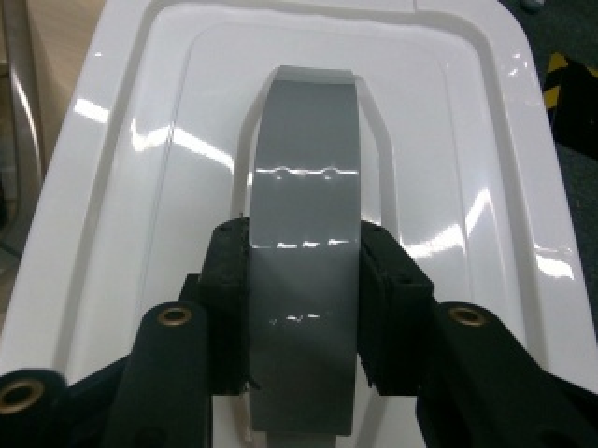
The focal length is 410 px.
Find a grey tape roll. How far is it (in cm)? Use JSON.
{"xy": [307, 241], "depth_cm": 8.6}
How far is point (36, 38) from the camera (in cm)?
32.7
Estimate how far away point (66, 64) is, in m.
0.323
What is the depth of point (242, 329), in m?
0.074
